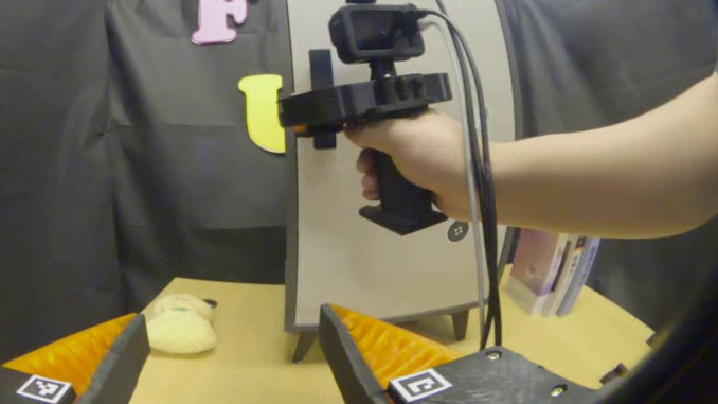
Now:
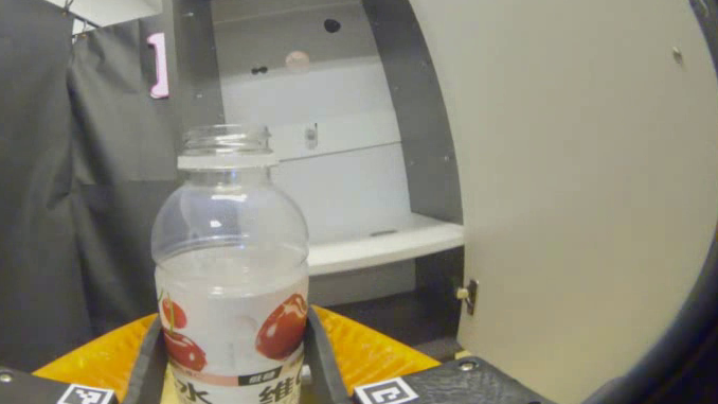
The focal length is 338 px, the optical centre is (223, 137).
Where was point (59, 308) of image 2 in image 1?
[90, 252]
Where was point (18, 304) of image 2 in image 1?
[50, 247]
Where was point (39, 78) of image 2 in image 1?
[79, 18]
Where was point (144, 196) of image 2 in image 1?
[181, 140]
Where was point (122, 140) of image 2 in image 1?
[161, 84]
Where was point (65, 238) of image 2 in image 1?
[98, 179]
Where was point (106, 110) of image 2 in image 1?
[146, 53]
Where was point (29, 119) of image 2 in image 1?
[68, 59]
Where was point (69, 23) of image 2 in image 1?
out of view
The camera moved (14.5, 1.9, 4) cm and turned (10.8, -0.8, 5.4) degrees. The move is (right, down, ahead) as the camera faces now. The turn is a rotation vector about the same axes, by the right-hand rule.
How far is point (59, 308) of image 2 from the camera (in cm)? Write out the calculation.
Same point in image 1: (90, 252)
Lens distortion: too large to triangulate
Estimated depth ~ 87.6 cm
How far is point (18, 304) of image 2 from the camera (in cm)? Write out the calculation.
Same point in image 1: (50, 247)
Lens distortion: too large to triangulate
Estimated depth ~ 76.8 cm
